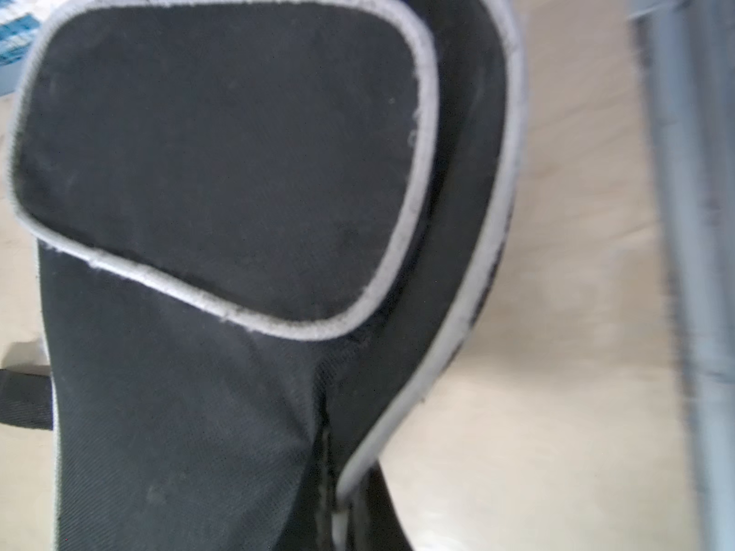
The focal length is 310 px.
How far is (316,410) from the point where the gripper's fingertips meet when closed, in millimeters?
13

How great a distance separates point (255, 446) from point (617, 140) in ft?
0.55

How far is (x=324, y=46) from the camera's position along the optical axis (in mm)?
92

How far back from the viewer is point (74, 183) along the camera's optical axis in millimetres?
119

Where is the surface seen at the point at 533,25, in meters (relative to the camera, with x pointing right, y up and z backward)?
(0.065, 0.092, -0.128)

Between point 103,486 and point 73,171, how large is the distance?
0.397 ft

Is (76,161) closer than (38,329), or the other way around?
(76,161)

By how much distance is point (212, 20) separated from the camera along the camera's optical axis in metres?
0.11

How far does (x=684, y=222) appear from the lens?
5.17 inches

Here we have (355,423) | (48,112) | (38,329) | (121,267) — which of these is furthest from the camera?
(38,329)

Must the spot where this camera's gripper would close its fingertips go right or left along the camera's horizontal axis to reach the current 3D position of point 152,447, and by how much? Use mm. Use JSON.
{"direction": "left", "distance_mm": 72}

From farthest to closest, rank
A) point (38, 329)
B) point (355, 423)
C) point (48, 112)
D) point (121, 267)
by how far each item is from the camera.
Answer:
point (38, 329)
point (48, 112)
point (121, 267)
point (355, 423)

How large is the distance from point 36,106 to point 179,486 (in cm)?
17.4

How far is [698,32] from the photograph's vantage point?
0.13 meters

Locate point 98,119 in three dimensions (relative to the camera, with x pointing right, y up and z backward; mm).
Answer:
(-113, 61, -119)

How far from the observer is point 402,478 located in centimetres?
12.9

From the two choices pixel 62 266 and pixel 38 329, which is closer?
pixel 62 266

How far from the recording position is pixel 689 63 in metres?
0.13

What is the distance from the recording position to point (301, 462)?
96mm

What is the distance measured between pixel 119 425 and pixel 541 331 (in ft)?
0.54

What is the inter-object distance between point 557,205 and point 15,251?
283mm

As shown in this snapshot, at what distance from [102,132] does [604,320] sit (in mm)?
208

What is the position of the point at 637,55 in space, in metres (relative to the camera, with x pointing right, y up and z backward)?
(0.101, 0.078, -0.126)

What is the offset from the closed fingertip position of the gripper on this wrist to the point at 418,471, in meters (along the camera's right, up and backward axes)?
(0.029, -0.024, -0.033)

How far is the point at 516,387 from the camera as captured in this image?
12.5 cm

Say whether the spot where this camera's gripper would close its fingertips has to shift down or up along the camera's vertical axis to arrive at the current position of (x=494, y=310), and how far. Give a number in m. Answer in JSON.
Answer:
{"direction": "up", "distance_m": 0.037}

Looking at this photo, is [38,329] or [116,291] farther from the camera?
[38,329]
